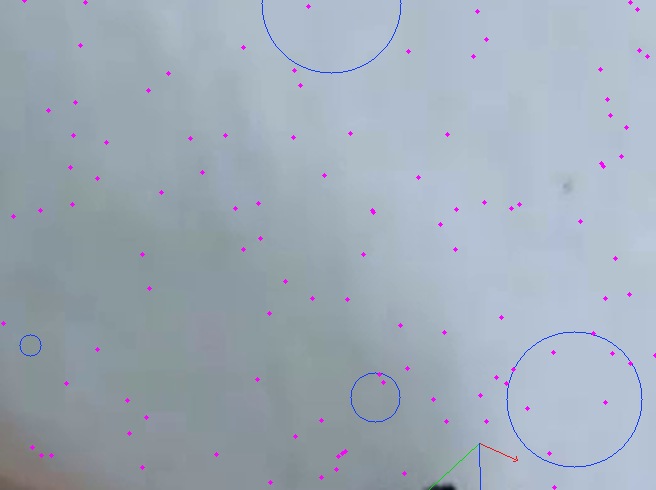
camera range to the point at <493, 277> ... 12.5 cm
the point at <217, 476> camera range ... 13.1 cm
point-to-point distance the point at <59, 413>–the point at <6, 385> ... 0.6 cm
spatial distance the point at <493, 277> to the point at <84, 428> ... 4.9 cm
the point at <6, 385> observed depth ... 13.1 cm
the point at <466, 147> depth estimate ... 12.2 cm
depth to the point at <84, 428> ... 13.2 cm
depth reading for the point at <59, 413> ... 13.1 cm
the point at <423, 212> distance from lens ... 12.4 cm
